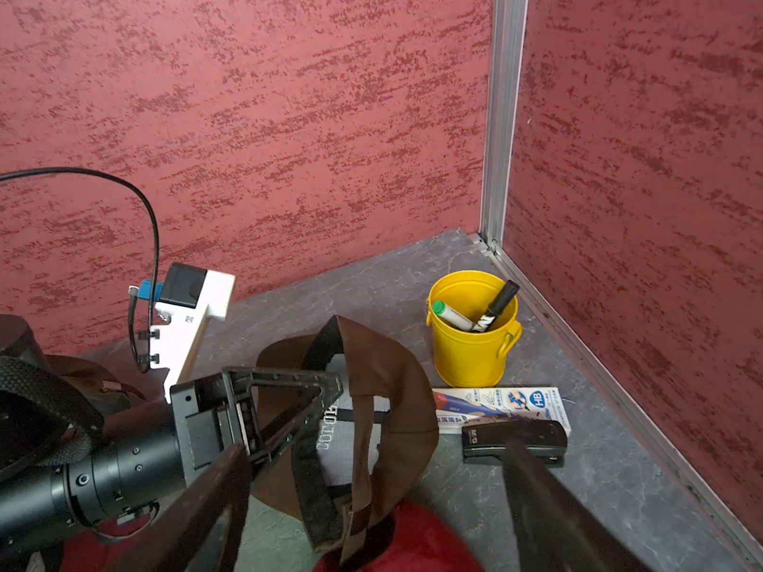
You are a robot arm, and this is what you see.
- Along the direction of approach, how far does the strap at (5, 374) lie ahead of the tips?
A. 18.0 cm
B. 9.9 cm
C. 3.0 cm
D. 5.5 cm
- D
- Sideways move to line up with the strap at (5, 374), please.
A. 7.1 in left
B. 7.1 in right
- A
